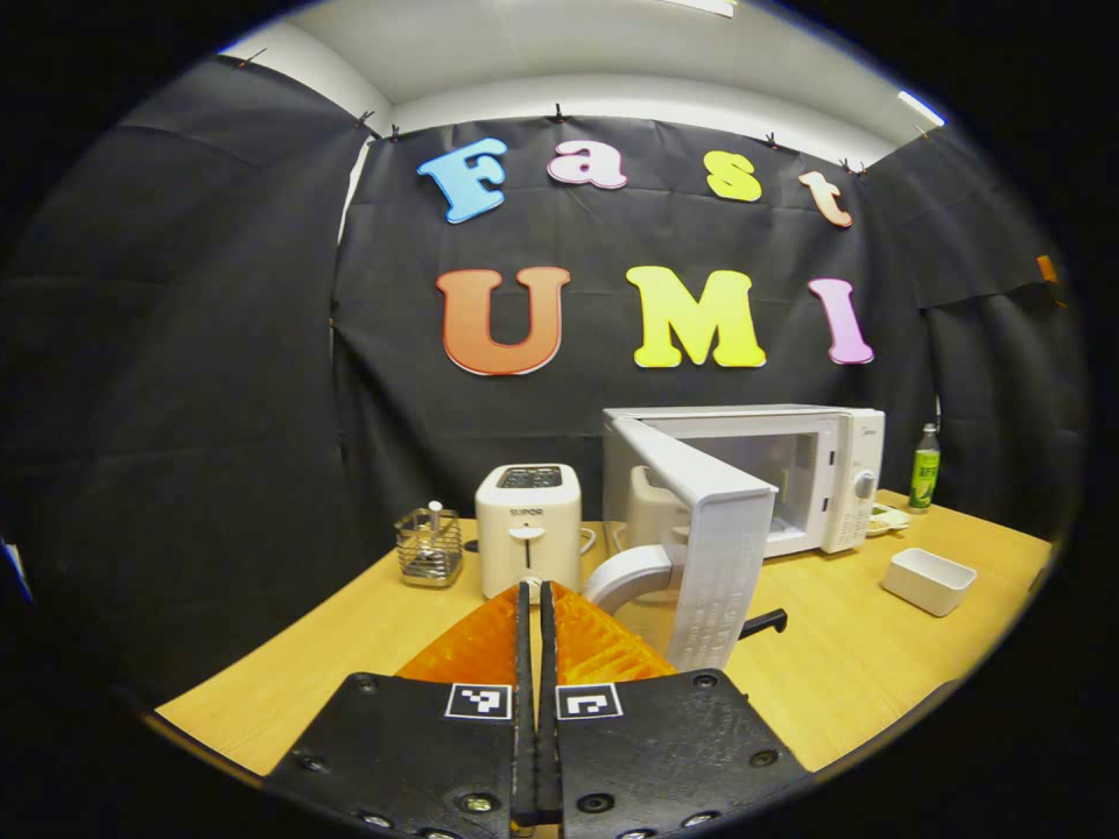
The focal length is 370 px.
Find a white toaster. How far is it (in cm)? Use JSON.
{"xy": [528, 499], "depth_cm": 39.4}
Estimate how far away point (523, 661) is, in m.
0.085
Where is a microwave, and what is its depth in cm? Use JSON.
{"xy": [808, 446], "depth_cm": 45.5}
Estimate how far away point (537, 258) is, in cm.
86.1
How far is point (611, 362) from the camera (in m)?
0.855
